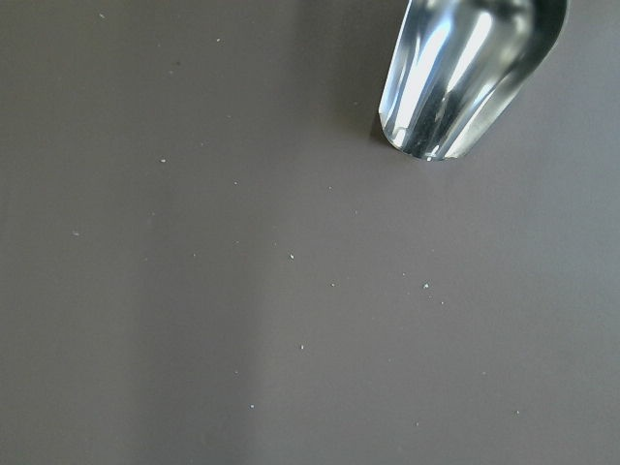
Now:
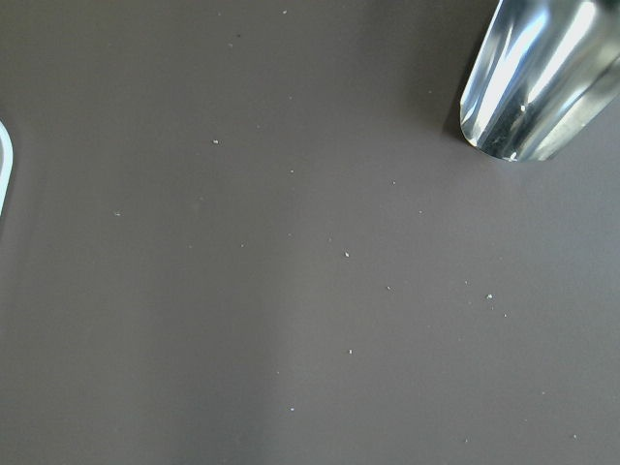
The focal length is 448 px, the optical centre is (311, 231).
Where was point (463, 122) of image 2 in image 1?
[384, 127]
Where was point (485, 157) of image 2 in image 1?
[410, 159]
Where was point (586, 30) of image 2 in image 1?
[486, 38]
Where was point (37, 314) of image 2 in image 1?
[6, 333]
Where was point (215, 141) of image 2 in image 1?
[162, 160]
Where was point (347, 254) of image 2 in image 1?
[292, 256]
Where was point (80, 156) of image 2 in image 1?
[39, 182]
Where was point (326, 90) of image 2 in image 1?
[261, 107]
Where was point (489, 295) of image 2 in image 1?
[426, 285]
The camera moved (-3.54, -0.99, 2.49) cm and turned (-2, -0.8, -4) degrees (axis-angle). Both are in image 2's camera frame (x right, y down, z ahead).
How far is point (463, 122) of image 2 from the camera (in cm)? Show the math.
Match in image 1: (384, 127)
Lens distortion: small
Without the rotation = (384, 127) rotated by (2, 0.8, 4) degrees = (399, 116)
Parallax in x = 399 - 463 = -64 px
Pixels from centre = 399 - 311 = 88 px
Depth = (focal length * move right - pixels from centre * move ahead) / parallax = (448 * (-3.54) - 88 * 2.49) / (-64) = (-1585.92 - 219.12) / (-64) = -1805.04 / (-64) = 28.2 cm
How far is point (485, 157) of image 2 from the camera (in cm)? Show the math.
Match in image 1: (410, 159)
Lens distortion: small
Without the rotation = (410, 159) rotated by (2, 0.8, 4) degrees = (423, 150)
Parallax in x = 423 - 485 = -62 px
Pixels from centre = 423 - 311 = 112 px
Depth = (focal length * move right - pixels from centre * move ahead) / parallax = (448 * (-3.54) - 112 * 2.49) / (-62) = (-1585.92 - 278.88) / (-62) = -1864.8 / (-62) = 30.1 cm
